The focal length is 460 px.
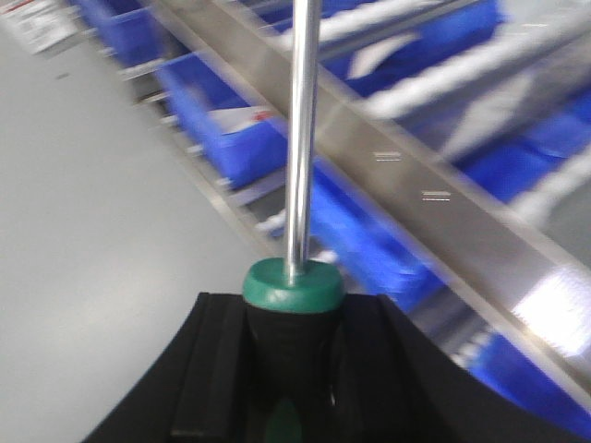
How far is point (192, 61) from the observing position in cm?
98.8

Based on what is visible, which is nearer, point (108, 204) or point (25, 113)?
point (108, 204)

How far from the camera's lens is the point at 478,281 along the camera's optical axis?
36.2 cm

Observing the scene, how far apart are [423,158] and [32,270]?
1.29 meters

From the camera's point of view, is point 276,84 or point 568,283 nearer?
point 568,283

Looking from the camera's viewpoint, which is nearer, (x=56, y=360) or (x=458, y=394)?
(x=458, y=394)

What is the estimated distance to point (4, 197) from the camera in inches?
48.91

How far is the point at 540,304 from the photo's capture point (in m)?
0.32

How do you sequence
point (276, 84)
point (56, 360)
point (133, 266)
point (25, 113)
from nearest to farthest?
point (276, 84)
point (56, 360)
point (133, 266)
point (25, 113)

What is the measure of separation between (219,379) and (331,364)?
0.102ft

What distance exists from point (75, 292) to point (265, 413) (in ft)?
4.25

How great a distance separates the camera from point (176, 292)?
1293mm

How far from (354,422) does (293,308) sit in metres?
0.03

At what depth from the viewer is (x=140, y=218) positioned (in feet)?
4.67

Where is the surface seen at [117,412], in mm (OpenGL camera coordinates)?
(-29, -34, -76)

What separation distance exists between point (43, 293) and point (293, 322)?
1.35 metres

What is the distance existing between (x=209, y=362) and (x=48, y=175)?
1.76m

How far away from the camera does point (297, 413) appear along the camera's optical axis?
10.7 cm

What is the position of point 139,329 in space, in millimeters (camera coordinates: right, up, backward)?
(-413, -327, -1221)

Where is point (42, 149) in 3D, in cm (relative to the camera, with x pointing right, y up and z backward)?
(-93.5, 21.3, -169.9)

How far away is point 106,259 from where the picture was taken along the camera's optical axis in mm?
1311

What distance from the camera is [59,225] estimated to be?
4.502 feet

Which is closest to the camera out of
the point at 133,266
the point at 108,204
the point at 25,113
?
the point at 133,266
